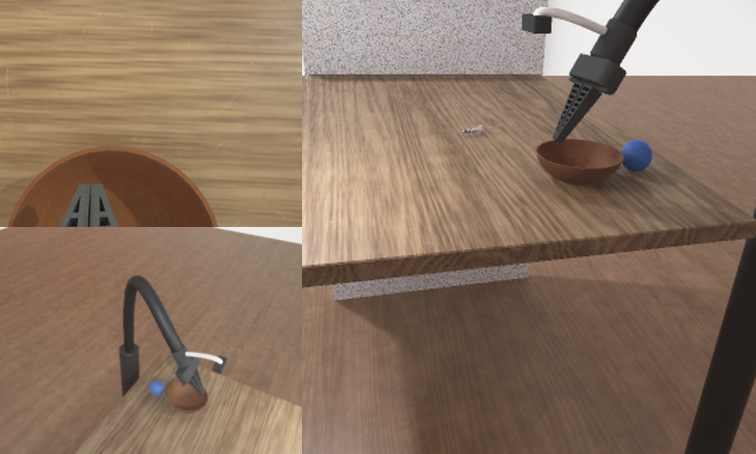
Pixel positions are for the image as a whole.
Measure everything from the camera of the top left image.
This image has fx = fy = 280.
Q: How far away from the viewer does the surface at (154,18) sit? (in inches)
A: It's about 9.3 inches away.
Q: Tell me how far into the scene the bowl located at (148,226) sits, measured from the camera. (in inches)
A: That's 8.9 inches.
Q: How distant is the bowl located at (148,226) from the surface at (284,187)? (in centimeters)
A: Looks like 11.7 centimeters.
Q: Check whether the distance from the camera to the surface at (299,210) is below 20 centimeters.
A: No.
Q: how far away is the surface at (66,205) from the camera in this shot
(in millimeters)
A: 215 millimeters from the camera.
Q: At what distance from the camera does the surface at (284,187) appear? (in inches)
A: 9.5 inches, roughly.
